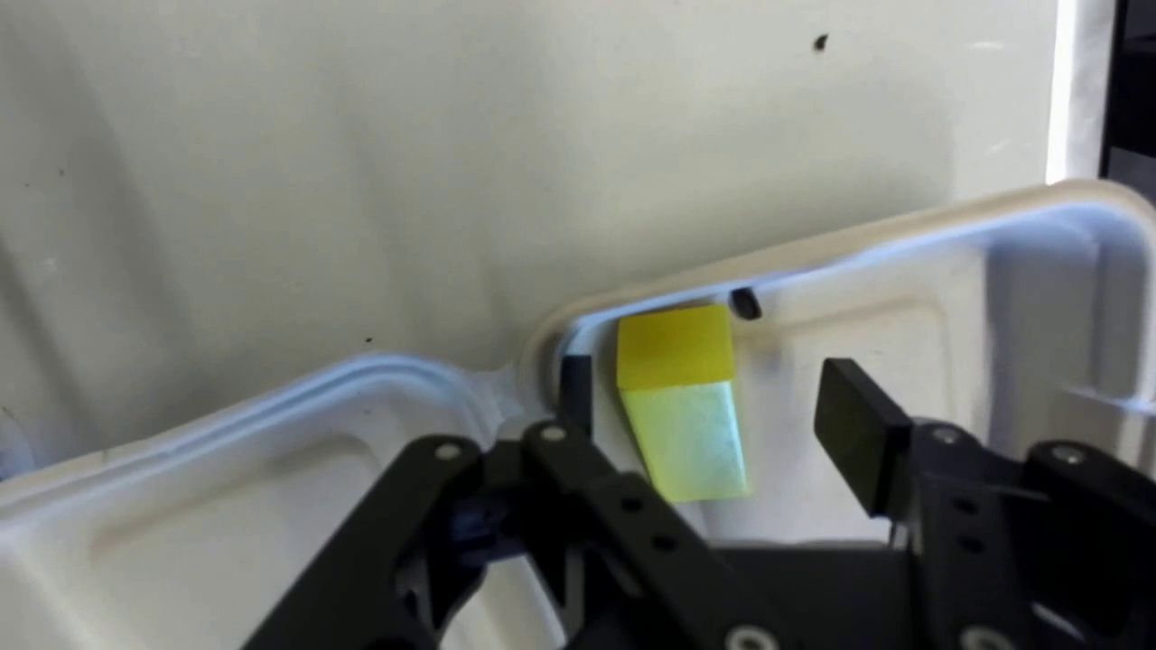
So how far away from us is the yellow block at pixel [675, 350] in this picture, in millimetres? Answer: 175
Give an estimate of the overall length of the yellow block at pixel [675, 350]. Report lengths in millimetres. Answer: 54
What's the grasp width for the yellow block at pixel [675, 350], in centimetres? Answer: 2.8
